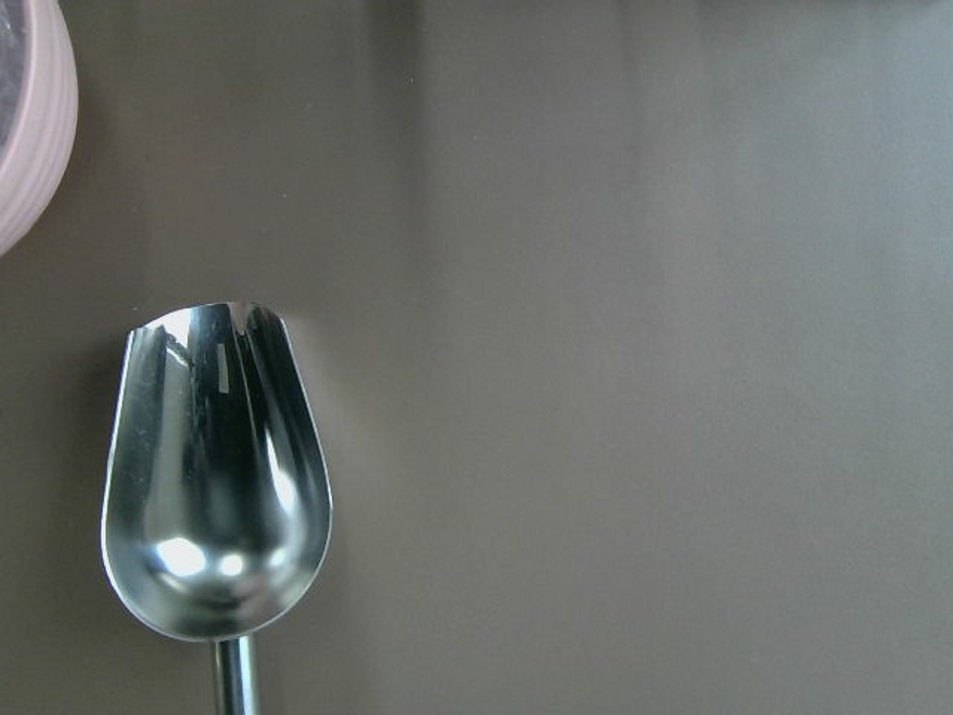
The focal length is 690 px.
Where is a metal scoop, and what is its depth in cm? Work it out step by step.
Position in the image: (216, 505)
Edge pixels: (202, 640), (241, 304)
Apparent span = √((241 - 202)² + (640 - 304)²) = 338 px
Actual span ≈ 14.6 cm
Depth = focal length · actual span / apparent span = 690 · 14.6 / 338 = 29.8 cm
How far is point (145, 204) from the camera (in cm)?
32.6
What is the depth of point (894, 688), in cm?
34.7
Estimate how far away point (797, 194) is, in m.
0.34
